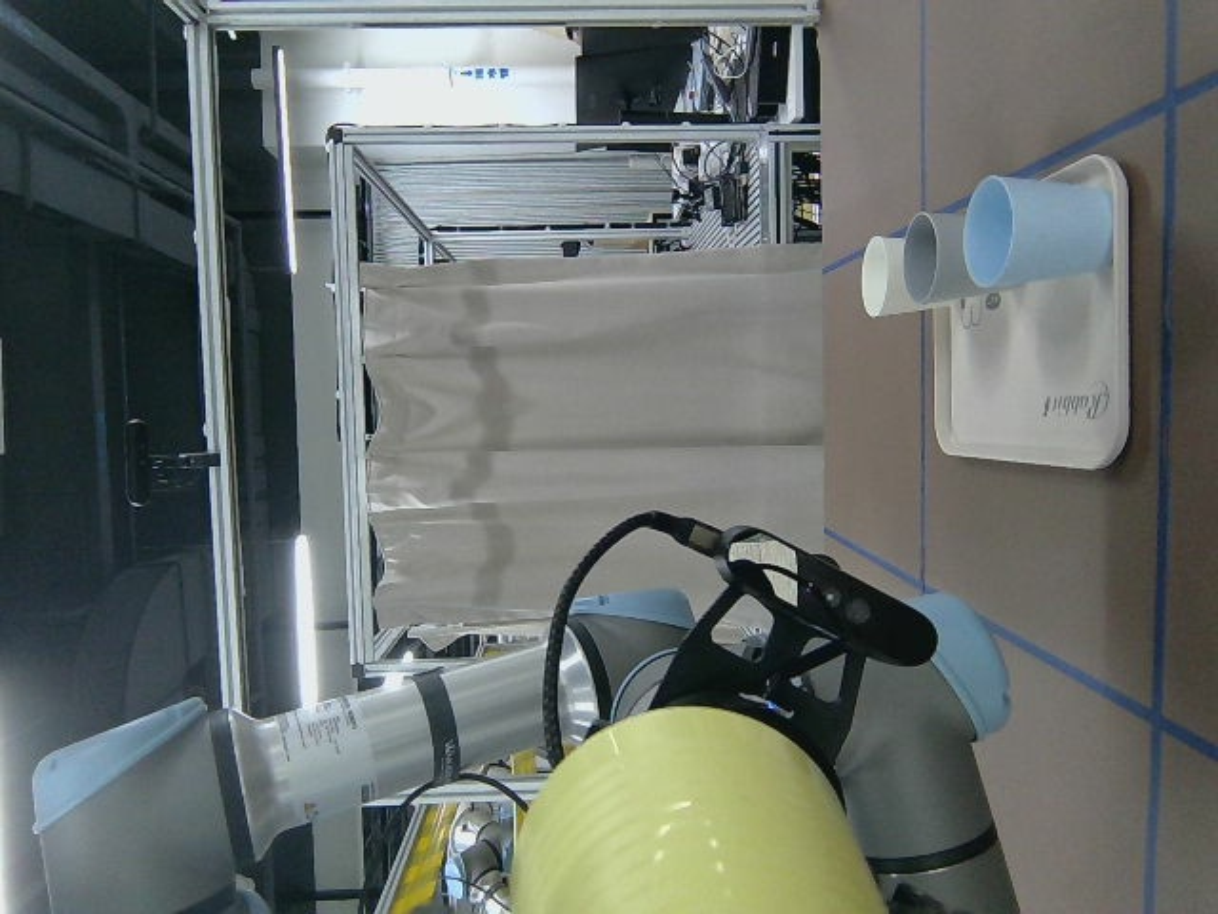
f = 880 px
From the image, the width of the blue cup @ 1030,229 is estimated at 6.4 cm.
